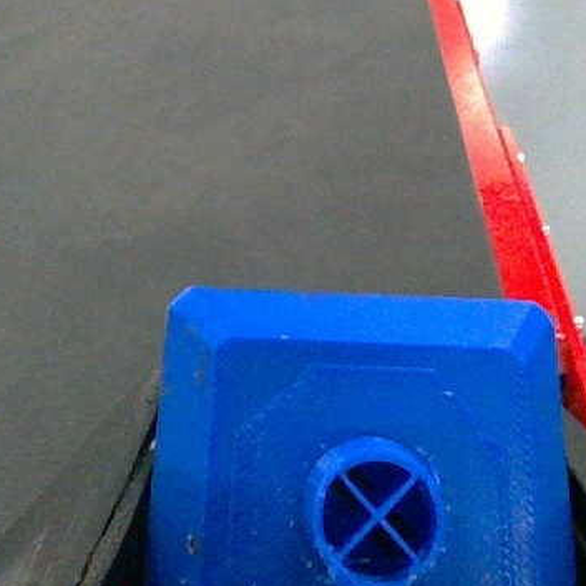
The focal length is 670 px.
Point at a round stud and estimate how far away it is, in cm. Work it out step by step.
Location: (366, 454)
Edge pixels: (304, 515), (442, 515)
Size in pixels = 442 − 304 = 138 px
Physical size ≈ 1.3 cm
Distance = focal length × physical size ÷ size in pixels = 670 × 1.3 ÷ 138 = 6.3 cm
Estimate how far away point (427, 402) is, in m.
0.07
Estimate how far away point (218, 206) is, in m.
0.52
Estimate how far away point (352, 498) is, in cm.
6.6
